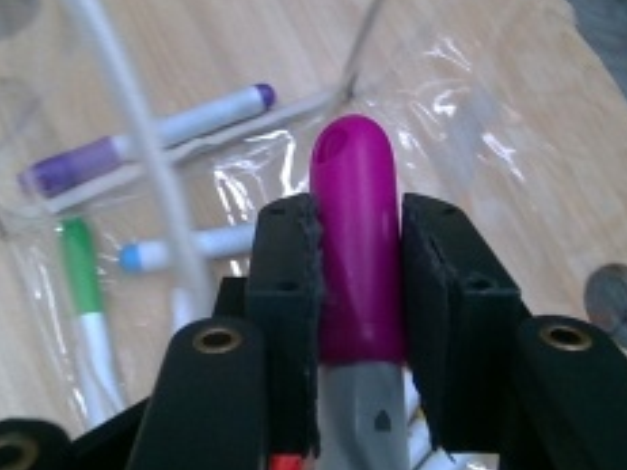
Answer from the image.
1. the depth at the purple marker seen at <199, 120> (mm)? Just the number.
308
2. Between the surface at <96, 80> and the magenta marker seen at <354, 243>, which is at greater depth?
surface at <96, 80>
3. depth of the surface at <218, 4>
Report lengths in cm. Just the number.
34.3
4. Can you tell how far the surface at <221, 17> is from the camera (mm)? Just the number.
340
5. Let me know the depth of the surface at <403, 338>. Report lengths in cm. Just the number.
9.4
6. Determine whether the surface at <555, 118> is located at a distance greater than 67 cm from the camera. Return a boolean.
False
